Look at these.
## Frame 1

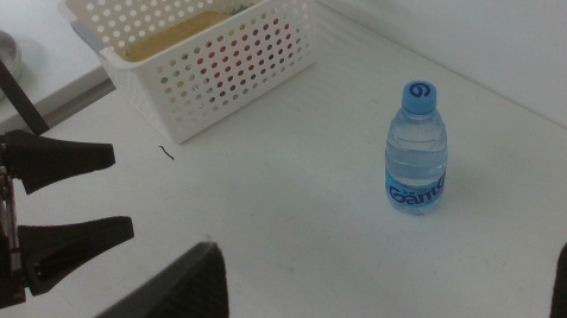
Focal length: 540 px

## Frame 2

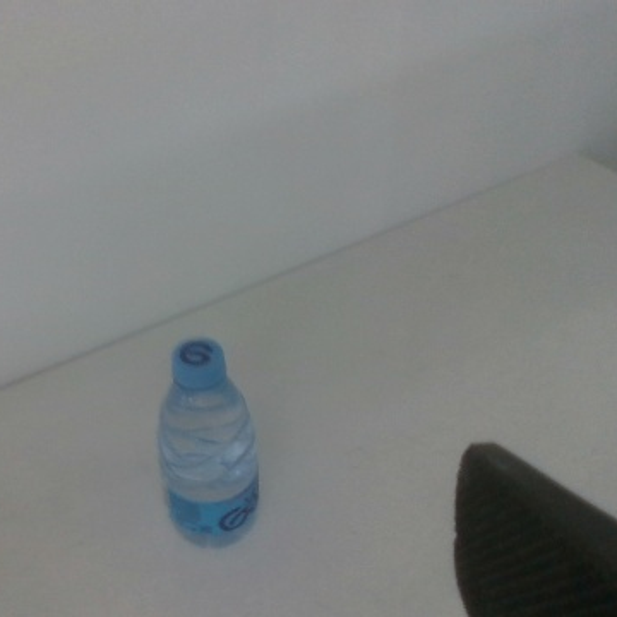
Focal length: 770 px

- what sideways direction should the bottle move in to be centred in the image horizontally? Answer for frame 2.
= right
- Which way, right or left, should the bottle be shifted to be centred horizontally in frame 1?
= left
